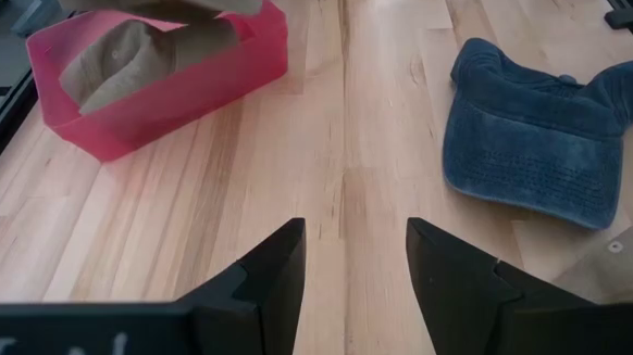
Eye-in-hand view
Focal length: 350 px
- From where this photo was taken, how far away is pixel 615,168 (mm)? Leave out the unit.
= 276
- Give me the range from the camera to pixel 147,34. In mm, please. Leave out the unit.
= 366
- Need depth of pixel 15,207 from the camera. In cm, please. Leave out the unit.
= 35.7
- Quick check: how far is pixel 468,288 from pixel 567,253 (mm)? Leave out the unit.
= 264
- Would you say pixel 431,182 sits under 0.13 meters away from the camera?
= No.
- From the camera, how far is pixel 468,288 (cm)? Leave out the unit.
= 6.7
